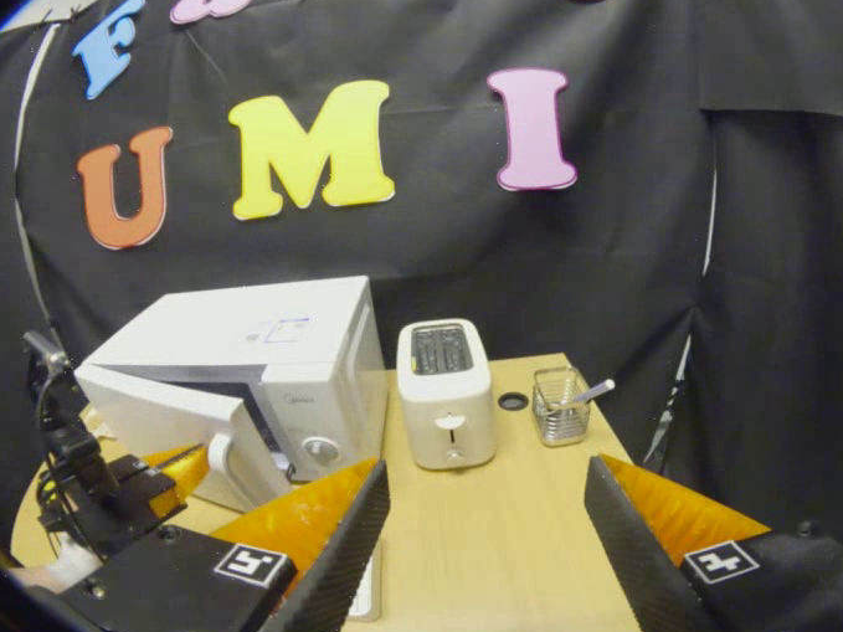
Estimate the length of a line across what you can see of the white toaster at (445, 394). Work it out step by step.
Real span: about 11.9 cm
Endpoints: (400, 398), (491, 391)
Apparent span = sqrt((491 - 400)^2 + (398 - 391)^2) = 91 px
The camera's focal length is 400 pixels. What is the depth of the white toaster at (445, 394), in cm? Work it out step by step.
Distance = focal length * real span / apparent span = 400 * 11.9 / 91 = 52.3 cm
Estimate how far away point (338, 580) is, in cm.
7.6
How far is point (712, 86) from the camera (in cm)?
64.0
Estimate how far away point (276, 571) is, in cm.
6.1
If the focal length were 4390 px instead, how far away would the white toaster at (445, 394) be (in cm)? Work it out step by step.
Distance = focal length * real span / apparent span = 4390 * 11.9 / 91 = 574.1 cm
